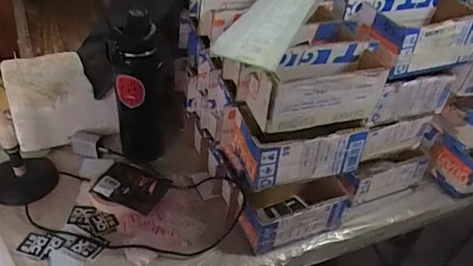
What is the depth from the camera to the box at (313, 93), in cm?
55.8
